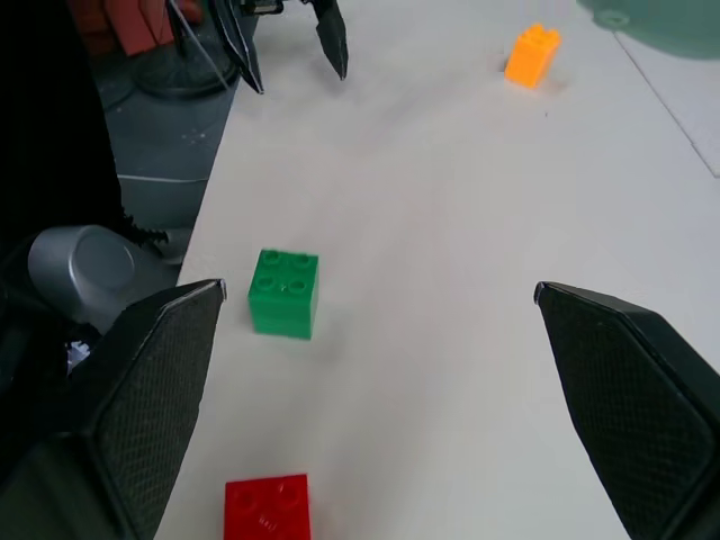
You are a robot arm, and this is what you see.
Judging by the image, how wide do you think the green cube at (281, 294) is?
3.1cm.

Before I do anything, I need to know how wide the orange-yellow cube at (531, 57) is.
3.9cm.

Next: overall length of the green cube at (281, 294).
4.5cm.

I need to know which is nearer the camera, the red cube at (268, 509) or the orange-yellow cube at (531, 57).
The red cube.

Distance of the green cube at (281, 294) from the lens?
21.0cm.

